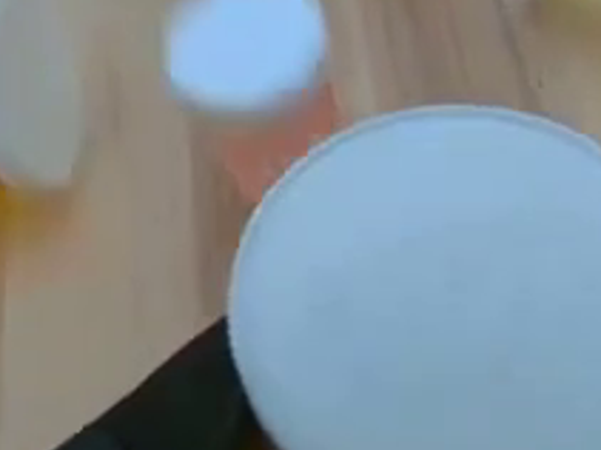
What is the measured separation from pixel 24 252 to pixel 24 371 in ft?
0.094

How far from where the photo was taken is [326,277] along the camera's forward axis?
85 millimetres

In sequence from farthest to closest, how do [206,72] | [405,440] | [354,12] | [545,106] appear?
[354,12], [545,106], [206,72], [405,440]

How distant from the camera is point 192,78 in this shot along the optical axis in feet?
0.489

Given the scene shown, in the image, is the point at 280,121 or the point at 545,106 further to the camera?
the point at 545,106

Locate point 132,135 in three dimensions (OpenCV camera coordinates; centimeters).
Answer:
(-4.0, -2.2, 22.4)

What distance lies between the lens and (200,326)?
198 mm

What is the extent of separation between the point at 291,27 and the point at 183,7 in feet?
0.313

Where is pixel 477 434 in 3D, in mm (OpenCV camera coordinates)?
(14, 17, 77)

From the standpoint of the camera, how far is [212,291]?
20.2 cm

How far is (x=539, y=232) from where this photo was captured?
84mm

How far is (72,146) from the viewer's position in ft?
0.728

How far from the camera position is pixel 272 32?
15.1 centimetres

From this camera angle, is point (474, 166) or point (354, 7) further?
point (354, 7)

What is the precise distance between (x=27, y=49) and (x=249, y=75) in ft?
0.260

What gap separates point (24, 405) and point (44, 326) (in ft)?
0.057

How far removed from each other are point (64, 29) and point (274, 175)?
0.323 feet

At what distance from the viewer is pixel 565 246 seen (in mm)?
83

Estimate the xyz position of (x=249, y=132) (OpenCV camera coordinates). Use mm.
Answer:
(-8, -16, 156)

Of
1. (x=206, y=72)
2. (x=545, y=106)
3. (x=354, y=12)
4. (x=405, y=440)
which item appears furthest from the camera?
(x=354, y=12)

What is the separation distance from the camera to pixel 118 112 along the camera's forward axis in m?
0.228

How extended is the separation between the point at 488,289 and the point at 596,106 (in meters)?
0.136
